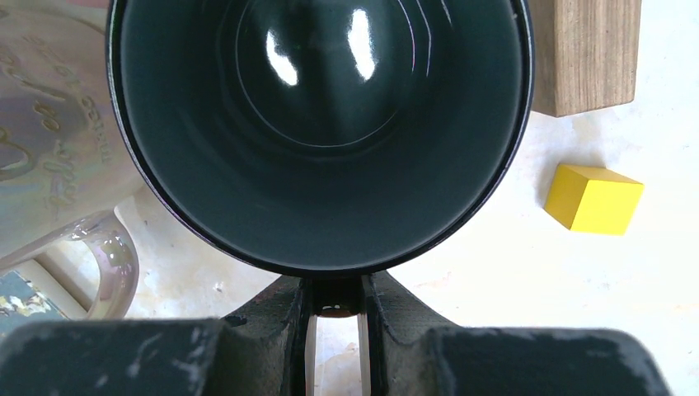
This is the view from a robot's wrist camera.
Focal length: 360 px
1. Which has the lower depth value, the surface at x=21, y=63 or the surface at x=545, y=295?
the surface at x=21, y=63
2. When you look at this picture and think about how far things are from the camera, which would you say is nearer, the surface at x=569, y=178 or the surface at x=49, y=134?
the surface at x=49, y=134
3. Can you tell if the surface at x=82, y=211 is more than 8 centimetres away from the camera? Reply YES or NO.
YES
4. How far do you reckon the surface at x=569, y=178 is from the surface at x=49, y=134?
20.0 centimetres
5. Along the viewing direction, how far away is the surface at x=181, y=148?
9.4 centimetres
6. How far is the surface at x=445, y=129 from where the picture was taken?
10.6 centimetres
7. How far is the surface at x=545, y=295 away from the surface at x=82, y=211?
22.7 centimetres
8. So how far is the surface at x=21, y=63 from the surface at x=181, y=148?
5.7 centimetres
